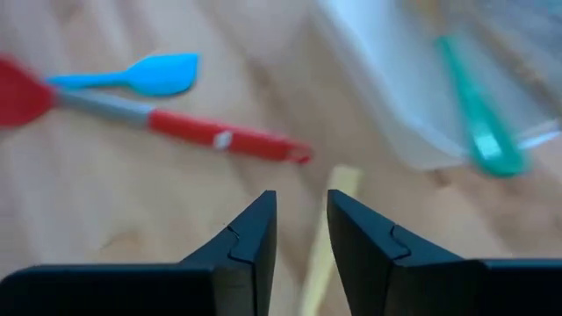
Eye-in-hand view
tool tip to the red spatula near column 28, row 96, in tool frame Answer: left by 23.7 cm / up by 1.6 cm / forward by 16.1 cm
